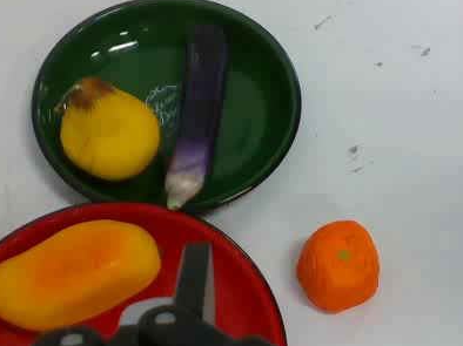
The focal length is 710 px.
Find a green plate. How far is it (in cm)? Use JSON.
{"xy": [129, 45], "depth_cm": 65.0}
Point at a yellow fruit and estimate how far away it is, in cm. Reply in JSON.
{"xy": [108, 128], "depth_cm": 53.3}
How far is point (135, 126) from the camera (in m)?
0.55
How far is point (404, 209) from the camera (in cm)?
58.2
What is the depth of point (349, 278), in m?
0.49
